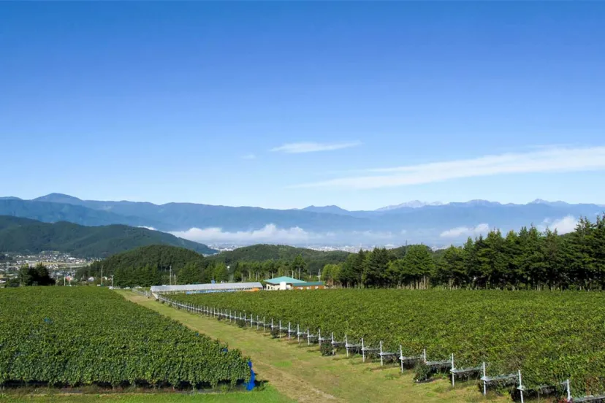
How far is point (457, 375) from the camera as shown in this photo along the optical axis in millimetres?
21562

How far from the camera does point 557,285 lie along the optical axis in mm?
67125

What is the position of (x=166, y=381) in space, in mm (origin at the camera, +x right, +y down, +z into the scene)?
(-5767, 7664, 21359)

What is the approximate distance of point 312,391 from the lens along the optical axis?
21.9 m

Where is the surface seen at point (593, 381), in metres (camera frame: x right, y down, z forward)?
(9.23, 5.71, 15.91)

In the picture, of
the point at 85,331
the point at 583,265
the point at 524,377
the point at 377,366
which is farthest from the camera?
the point at 583,265

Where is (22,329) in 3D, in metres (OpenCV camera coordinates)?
(-18.26, 8.36, 32.72)

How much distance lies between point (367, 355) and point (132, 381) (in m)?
12.5

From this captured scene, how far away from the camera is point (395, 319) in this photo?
34375mm

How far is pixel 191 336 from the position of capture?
1147 inches

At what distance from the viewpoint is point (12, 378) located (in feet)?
68.7

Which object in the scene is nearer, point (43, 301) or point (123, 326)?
point (123, 326)

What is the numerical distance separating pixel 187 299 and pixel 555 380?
2470 inches

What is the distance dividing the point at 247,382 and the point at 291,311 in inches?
920

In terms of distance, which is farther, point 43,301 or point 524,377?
point 43,301

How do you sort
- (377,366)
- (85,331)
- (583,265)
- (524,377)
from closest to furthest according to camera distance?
(524,377) → (377,366) → (85,331) → (583,265)

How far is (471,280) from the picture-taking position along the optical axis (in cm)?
7906

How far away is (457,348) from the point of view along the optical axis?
75.0 feet

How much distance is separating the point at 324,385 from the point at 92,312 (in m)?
30.7

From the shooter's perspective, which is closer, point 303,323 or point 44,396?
point 44,396

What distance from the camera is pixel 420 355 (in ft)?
77.7

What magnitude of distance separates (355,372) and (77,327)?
19.6 meters

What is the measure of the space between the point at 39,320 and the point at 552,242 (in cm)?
5912
